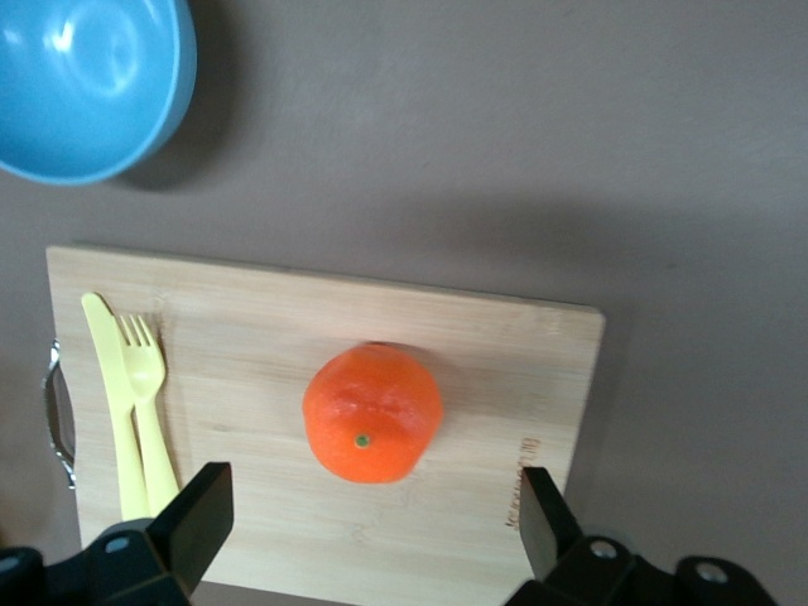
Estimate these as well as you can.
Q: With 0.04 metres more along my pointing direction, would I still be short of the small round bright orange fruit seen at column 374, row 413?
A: Yes
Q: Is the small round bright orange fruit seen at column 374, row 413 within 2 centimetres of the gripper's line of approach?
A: Yes
